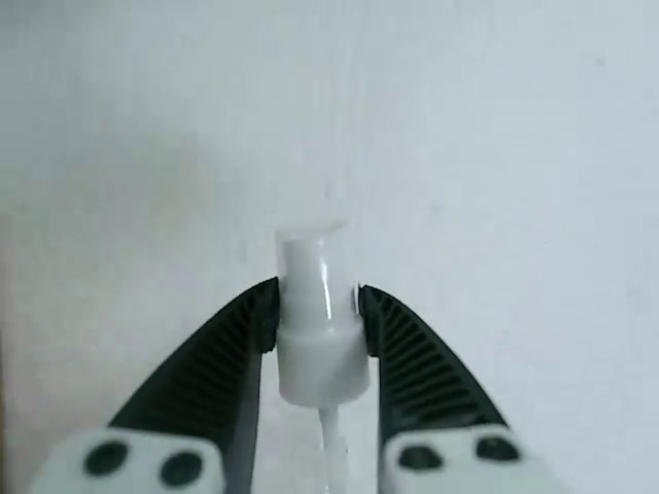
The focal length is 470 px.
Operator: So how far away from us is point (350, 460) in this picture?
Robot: 8.6 inches.
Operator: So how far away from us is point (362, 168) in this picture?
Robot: 8.7 inches.
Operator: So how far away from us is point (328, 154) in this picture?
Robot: 8.6 inches.
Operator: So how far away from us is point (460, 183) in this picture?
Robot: 8.9 inches.
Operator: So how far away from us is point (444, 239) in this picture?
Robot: 8.8 inches.
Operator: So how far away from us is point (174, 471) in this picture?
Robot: 2.9 inches.
